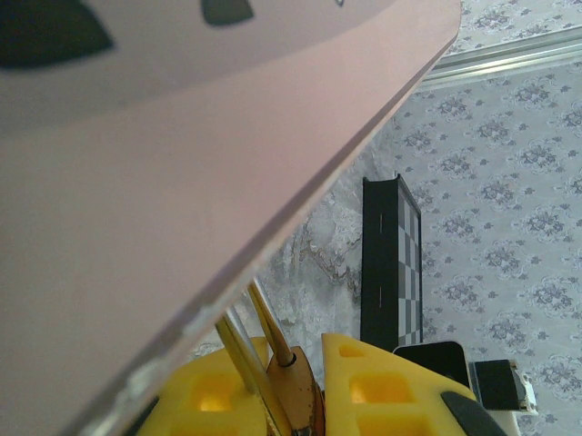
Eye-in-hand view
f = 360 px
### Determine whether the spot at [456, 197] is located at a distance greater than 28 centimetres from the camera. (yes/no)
yes

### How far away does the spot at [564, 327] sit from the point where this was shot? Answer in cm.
approximately 52.8 centimetres

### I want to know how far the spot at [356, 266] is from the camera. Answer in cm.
approximately 38.3 centimetres

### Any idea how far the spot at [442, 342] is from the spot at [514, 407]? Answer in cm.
approximately 4.2 centimetres

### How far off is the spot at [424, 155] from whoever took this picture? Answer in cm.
approximately 67.8 centimetres

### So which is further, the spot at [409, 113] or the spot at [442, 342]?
the spot at [409, 113]

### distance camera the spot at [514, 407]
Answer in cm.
approximately 16.9 centimetres

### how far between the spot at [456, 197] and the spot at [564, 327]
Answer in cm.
approximately 25.6 centimetres

